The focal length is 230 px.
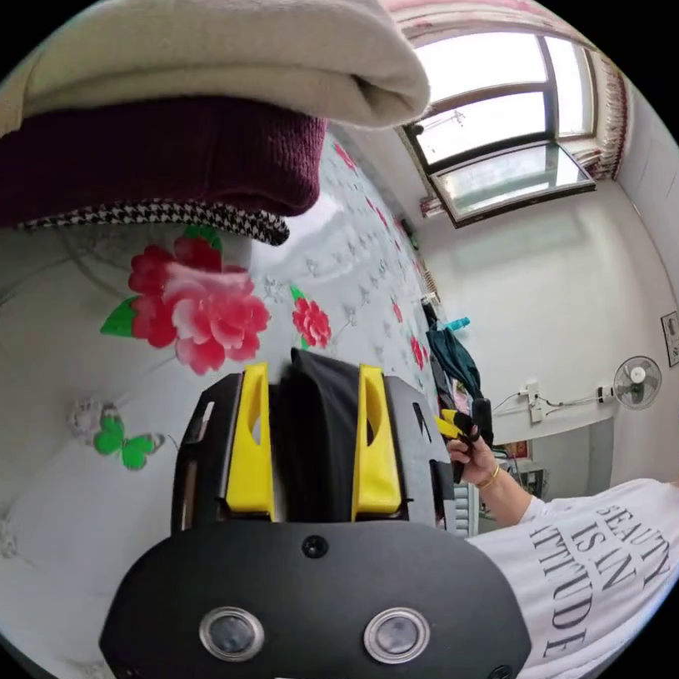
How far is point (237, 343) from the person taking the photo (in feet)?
0.706

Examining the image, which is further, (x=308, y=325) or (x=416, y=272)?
(x=416, y=272)

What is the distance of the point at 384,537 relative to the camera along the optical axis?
0.144 feet

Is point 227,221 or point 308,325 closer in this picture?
point 227,221

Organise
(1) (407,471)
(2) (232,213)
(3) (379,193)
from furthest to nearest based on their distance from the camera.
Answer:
1. (3) (379,193)
2. (2) (232,213)
3. (1) (407,471)

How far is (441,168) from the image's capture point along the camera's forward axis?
69.45 inches

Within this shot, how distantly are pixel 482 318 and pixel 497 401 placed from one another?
72.1 centimetres

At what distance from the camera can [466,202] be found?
1779mm

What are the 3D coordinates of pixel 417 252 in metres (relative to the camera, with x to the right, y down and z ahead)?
(0.801, -0.897, 2.259)

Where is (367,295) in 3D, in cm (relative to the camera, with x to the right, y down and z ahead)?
(6.9, -10.8, 56.7)

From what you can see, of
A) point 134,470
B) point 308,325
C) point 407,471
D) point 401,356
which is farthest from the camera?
point 401,356

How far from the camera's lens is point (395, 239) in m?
1.313

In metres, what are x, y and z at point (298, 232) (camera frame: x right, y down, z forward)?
(-0.068, -0.188, 0.386)

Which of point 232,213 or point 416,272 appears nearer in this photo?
point 232,213

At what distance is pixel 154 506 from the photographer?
101 mm

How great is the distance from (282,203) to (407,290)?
3.319 ft

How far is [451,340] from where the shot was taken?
1200mm

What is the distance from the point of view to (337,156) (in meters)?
0.908

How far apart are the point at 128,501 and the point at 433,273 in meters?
2.459

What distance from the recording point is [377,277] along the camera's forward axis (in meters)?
0.691

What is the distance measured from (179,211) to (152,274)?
0.222 feet

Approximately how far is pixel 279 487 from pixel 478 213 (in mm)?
2167

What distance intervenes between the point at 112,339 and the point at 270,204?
0.149 meters
